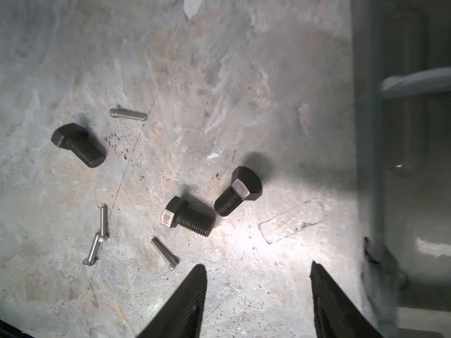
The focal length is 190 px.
Input: Is a small leftward camera yaw a good way to centre the thin silver screw at pixel (103, 235)?
Output: Yes
Input: Is the thin silver screw at pixel (103, 235) neither right of the centre nor in the exact middle of the photo?
Output: Yes
Input: In the camera's view, which way, left or right, should the black bolt at pixel (69, 137) be pushed to move it toward the gripper?
Output: Right
